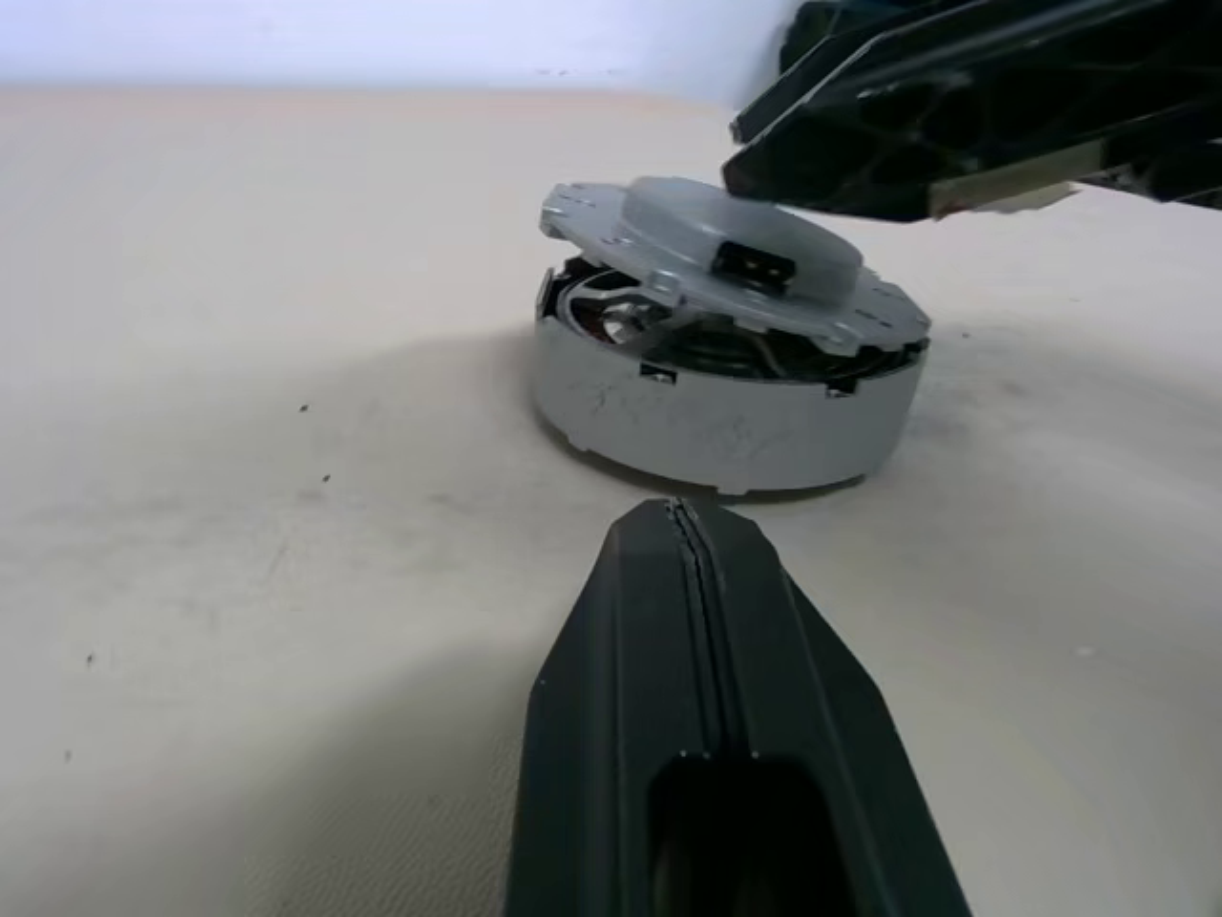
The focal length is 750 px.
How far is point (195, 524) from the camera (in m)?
0.120
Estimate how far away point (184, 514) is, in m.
0.122
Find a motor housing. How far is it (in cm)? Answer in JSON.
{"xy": [716, 411], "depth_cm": 12.9}
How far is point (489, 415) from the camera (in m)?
0.159
